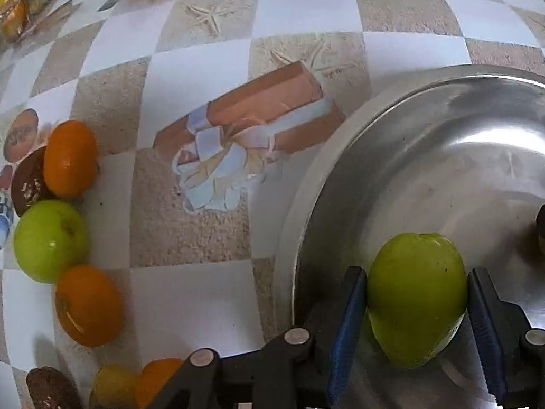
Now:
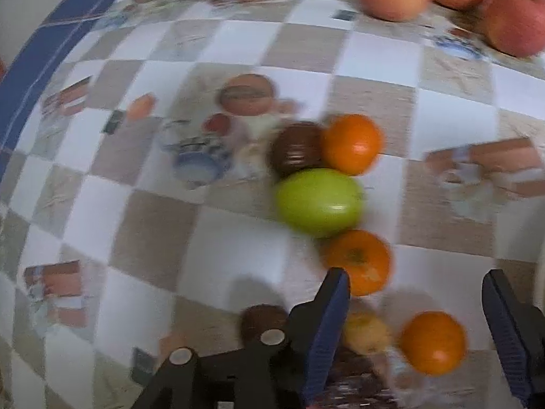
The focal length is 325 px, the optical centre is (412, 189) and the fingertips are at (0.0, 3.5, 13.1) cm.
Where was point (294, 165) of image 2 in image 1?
[26, 205]
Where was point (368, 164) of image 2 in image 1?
[90, 175]
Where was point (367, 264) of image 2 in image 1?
[69, 312]
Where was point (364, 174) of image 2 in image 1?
[90, 188]
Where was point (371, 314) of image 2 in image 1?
[108, 369]
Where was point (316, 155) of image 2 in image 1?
[40, 185]
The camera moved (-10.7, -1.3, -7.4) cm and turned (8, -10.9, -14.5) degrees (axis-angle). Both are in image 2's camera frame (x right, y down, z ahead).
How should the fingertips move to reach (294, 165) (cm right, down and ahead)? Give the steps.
Match in image 1: (26, 205)
Lens distortion: too large to triangulate
Depth by eye ≈ 18.1 cm
Right of the camera ≈ -6.9 cm
Down from the camera ≈ -1.4 cm
Offset = (right, down, depth) - fingertips = (-6.9, -1.4, 18.1) - (0.0, 3.5, 13.1) = (-6.9, -4.9, 5.0) cm
Between the fingers? no
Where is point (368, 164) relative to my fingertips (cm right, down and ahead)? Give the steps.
Match in image 1: (90, 175)
Lens distortion: too large to triangulate
Depth by eye ≈ 19.3 cm
Right of the camera = (x - centre x) × depth / focal length = (368 - 412) × 19.3 / 325 = -2.6 cm
Down from the camera = (y - centre y) × depth / focal length = (164 - 189) × 19.3 / 325 = -1.5 cm
Offset = (right, down, depth) - fingertips = (-2.6, -1.5, 19.3) - (0.0, 3.5, 13.1) = (-2.6, -5.0, 6.2) cm
Between the fingers? no
